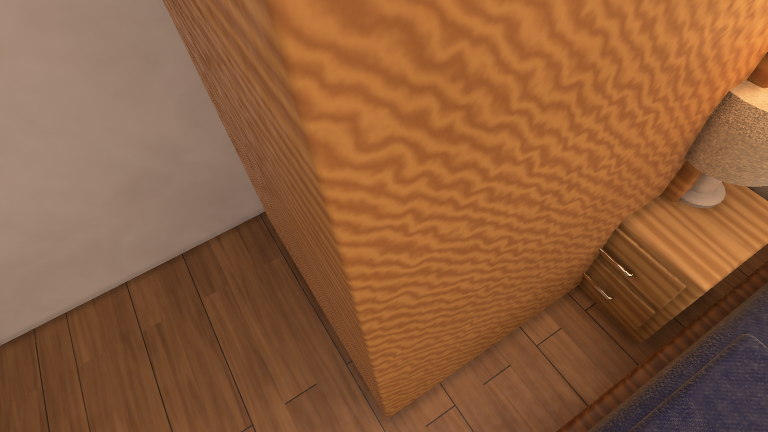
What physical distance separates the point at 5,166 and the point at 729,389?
2338mm

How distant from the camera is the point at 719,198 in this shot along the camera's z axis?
5.023 feet

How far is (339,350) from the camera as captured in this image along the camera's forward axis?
185.0cm

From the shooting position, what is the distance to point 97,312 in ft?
6.628

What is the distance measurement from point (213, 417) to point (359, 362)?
2.333ft

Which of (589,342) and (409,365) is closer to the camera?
(409,365)

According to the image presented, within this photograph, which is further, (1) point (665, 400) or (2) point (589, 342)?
(2) point (589, 342)

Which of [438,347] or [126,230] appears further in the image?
[126,230]

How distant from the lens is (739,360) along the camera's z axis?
1.275 m

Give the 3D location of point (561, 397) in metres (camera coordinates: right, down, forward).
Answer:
(0.687, 0.703, 1.691)

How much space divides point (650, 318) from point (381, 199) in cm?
150.1

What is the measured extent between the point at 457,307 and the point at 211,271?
139.8 cm

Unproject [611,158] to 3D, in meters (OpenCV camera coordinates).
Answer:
(0.527, -0.133, 1.012)

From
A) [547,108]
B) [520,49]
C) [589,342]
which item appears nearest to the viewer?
[520,49]

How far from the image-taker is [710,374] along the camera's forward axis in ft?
4.129

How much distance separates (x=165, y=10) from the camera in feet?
4.572

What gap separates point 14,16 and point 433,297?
1363mm

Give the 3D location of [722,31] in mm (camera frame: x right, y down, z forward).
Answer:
(661, -360, 852)

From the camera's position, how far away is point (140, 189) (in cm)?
179.6

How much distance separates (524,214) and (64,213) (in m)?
1.704

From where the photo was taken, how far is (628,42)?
2.227 feet

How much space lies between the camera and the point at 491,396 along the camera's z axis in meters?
1.709

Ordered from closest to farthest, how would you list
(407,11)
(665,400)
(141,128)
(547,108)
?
(407,11)
(547,108)
(665,400)
(141,128)
